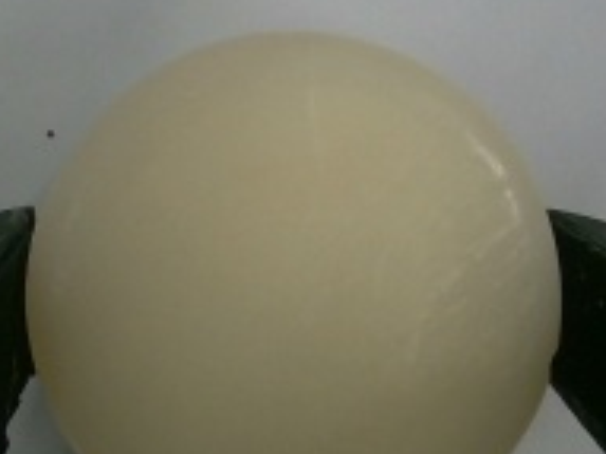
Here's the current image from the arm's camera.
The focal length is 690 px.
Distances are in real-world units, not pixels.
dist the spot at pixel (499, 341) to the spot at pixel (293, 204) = 2.7 centimeters
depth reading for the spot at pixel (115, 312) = 7.4 centimeters
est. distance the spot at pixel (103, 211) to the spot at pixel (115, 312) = 1.1 centimeters
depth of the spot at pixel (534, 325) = 8.0 centimeters
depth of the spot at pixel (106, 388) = 7.5 centimeters
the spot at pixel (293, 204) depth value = 7.3 centimeters
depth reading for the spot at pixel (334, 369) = 7.4 centimeters
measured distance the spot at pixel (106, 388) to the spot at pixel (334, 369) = 2.5 centimeters
